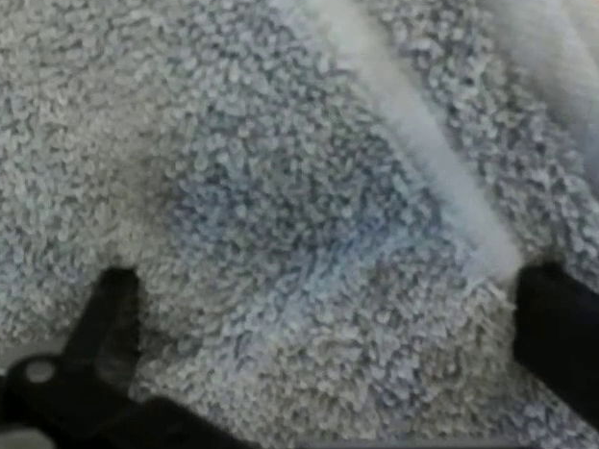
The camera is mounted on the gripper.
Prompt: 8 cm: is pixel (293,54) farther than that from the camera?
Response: yep

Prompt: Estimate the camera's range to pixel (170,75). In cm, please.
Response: about 14.4 cm

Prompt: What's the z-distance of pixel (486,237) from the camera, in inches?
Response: about 6.2 in

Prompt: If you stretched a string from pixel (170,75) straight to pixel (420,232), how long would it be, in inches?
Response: about 2.5 in

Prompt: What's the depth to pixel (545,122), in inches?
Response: about 5.9 in

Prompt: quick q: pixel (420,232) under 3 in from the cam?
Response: nope

